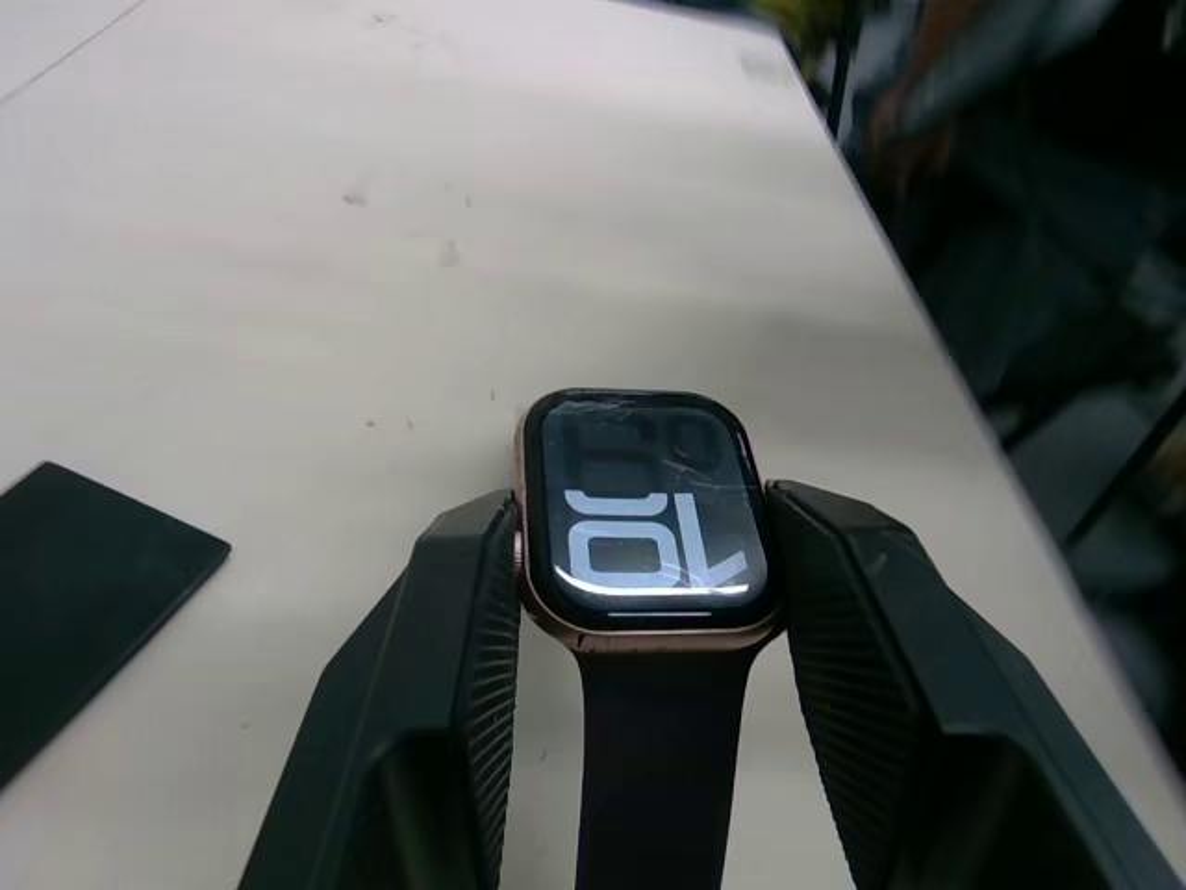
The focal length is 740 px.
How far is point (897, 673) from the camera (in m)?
0.06
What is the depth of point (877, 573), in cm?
7.1
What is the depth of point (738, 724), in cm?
8.7
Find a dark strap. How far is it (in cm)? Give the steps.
Pixel: (658, 777)
Edge pixels: (583, 766), (735, 764)
Span in the image = sqrt((735 - 583)**2 + (766 - 764)**2) = 152 px
Actual span ~ 1.8 cm
Distance from the camera = focal length * actual span / span in the image = 740 * 1.8 / 152 = 8.8 cm
